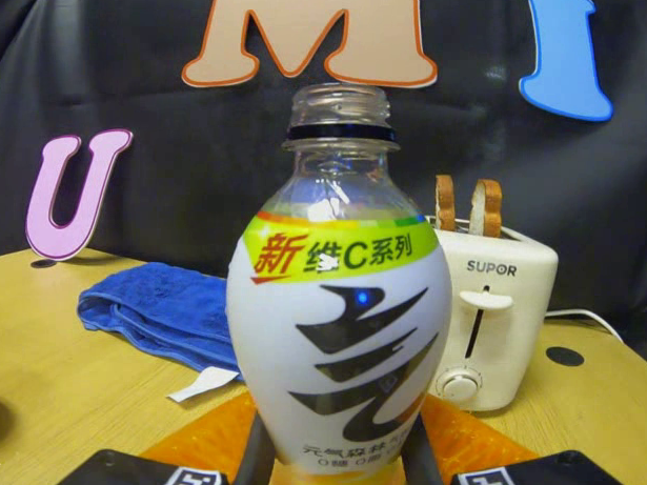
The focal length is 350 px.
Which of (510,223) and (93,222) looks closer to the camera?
(510,223)

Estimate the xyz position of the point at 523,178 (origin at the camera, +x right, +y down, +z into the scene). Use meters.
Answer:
(0.296, -0.110, 0.434)

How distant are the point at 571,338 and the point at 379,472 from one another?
1.523 feet

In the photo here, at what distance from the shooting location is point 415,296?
0.233 ft

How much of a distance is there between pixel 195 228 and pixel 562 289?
634 mm

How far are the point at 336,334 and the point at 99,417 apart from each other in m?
0.26

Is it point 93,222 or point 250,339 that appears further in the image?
point 93,222

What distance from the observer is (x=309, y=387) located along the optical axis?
0.236 ft

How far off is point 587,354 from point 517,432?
0.23 metres

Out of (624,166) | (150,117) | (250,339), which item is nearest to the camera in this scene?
(250,339)

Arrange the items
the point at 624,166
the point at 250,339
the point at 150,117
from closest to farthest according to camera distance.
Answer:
the point at 250,339 < the point at 624,166 < the point at 150,117

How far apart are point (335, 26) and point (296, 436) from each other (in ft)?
1.85

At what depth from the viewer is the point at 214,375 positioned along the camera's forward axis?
0.27 m

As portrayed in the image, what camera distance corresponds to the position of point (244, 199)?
541 millimetres

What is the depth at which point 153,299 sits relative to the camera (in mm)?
368

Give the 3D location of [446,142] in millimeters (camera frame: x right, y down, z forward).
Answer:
(180, -168, 458)

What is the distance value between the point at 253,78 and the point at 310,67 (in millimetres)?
96

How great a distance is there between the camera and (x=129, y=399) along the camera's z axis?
22.3 centimetres

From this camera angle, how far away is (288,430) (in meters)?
0.08

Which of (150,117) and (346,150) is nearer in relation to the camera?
(346,150)

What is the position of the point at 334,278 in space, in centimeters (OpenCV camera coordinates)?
(0.2, 0.8, 6.8)

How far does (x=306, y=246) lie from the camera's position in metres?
0.07

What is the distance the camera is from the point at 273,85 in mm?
477
